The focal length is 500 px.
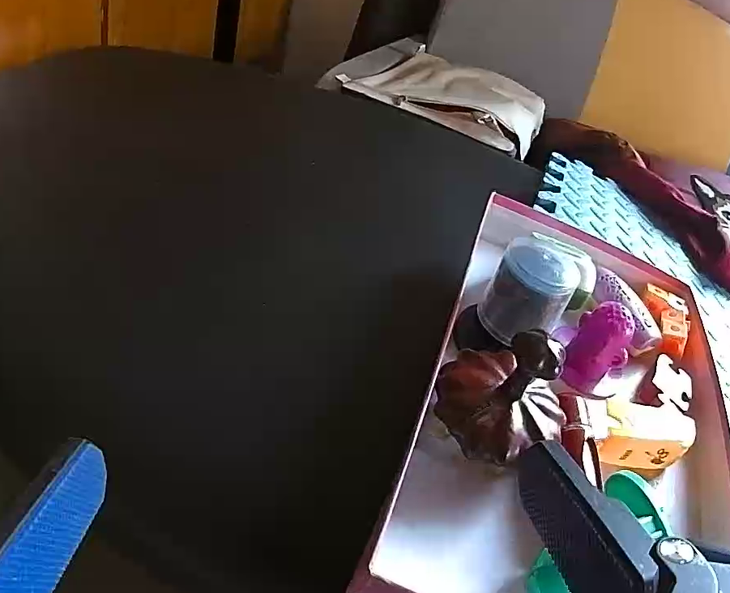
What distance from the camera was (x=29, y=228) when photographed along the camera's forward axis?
1.009 feet

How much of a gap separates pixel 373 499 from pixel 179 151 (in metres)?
0.35

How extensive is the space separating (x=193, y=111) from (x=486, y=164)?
326mm

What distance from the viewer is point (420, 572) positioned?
0.17m

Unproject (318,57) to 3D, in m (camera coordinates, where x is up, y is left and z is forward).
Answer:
(0.727, 0.129, 1.391)

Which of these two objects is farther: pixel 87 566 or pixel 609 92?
pixel 609 92

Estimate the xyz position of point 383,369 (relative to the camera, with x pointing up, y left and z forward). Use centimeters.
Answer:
(-4.1, -1.1, 28.3)

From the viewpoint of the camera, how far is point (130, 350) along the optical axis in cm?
25.4

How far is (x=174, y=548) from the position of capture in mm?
183

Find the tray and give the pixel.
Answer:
(412, 458)

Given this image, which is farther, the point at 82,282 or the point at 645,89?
the point at 645,89

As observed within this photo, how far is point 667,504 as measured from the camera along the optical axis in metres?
0.22

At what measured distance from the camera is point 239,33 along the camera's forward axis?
112.0cm

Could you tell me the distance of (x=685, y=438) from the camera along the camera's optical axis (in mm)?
223

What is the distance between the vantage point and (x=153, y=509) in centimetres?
19.3

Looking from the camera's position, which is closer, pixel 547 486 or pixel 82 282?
pixel 547 486

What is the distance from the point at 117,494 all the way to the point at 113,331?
0.10 m

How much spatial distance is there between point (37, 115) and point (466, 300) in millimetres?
490

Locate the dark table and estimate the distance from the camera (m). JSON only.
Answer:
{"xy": [194, 257], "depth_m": 0.320}
